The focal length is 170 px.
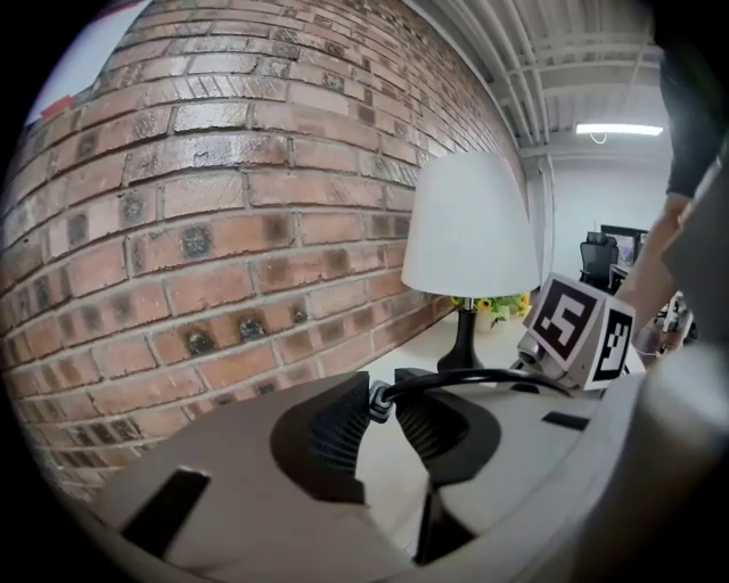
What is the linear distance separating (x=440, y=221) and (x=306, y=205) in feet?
0.63

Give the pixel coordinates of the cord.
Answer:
(478, 379)

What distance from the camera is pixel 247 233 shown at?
0.19 metres

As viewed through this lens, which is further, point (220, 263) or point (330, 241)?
point (330, 241)

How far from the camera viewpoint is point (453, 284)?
0.584 ft

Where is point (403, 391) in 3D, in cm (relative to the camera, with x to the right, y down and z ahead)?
(1.7, 6.6, 9.6)

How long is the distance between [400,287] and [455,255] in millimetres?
221

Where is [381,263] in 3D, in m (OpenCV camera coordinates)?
(0.009, -0.043, 0.349)

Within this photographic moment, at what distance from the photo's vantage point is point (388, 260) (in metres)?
0.36

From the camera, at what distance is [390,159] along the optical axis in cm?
32.4

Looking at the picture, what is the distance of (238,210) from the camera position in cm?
18.0

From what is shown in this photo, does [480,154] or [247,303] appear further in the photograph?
[247,303]

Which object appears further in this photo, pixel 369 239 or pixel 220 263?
pixel 369 239

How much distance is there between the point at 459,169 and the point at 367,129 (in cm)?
23.8

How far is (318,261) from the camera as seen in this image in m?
0.26

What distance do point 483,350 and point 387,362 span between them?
0.742 feet

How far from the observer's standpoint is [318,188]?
24.4 centimetres

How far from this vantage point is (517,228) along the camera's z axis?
0.16 metres
